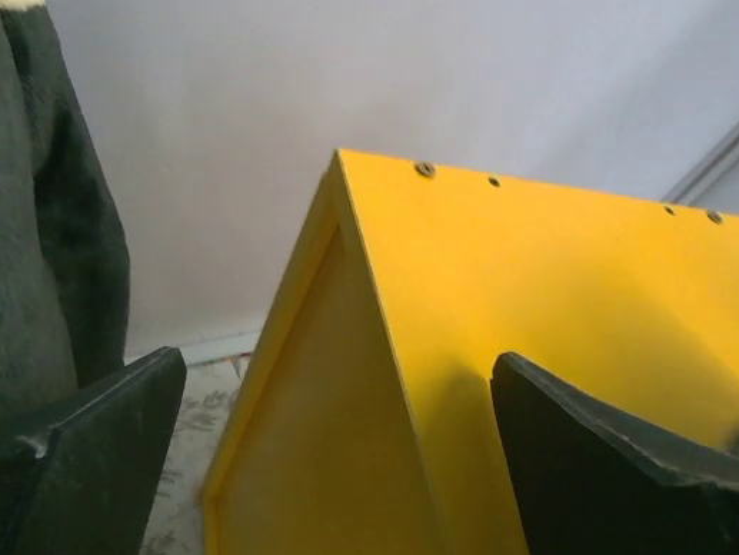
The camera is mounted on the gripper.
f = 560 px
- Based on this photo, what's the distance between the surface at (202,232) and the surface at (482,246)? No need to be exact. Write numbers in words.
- eleven inches
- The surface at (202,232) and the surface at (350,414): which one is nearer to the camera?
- the surface at (350,414)
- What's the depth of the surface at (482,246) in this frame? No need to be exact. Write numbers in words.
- eight inches
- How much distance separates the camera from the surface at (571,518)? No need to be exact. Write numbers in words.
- four inches
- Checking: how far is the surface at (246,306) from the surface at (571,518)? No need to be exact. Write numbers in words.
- eighteen inches
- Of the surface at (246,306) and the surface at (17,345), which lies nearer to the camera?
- the surface at (17,345)
